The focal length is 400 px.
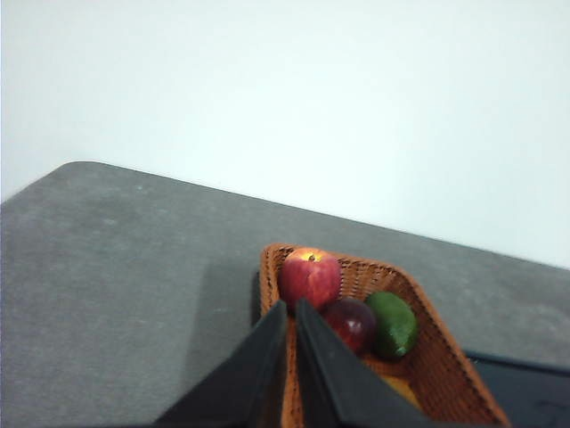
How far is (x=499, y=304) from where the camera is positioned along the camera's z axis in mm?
654

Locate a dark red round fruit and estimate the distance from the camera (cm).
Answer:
(349, 323), 38.1 cm

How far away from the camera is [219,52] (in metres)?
0.662

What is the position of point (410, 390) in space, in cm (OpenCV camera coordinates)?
(11.7, 17.4, 40.2)

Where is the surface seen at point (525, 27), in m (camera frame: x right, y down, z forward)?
(0.394, -0.317, 0.685)

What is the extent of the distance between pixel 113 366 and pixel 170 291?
0.122 m

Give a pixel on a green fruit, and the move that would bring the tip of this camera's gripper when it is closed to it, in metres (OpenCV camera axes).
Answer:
(392, 323), offset (0.102, 0.082, 0.291)

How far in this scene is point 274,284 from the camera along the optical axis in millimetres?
414

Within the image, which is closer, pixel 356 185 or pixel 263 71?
pixel 263 71

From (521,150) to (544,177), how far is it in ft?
0.282

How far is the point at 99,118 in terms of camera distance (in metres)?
0.693

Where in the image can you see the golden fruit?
(403, 389)

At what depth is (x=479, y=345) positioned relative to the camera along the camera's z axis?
0.530 metres

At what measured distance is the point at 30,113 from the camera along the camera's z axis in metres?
0.678

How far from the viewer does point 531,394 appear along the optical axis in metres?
0.459

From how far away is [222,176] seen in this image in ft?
2.486

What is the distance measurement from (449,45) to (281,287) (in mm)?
520

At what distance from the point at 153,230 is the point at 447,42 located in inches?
22.27

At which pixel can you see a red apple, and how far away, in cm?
(310, 276), 42.8 cm

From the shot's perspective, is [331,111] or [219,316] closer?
[219,316]

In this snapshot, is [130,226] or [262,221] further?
[262,221]
